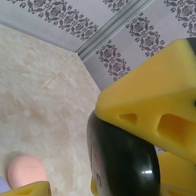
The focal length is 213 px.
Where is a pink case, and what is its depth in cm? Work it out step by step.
Pixel: (26, 170)
Edge pixels: (7, 174), (42, 165)
Span in pixels = √((42 − 7)² + (174 − 165)²) = 36 px
True span ≈ 4.4 cm
Distance = focal length × true span / span in pixels = 213 × 4.4 / 36 = 26.0 cm
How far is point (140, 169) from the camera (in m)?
0.07
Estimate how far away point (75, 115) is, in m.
0.46
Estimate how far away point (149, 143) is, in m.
0.07
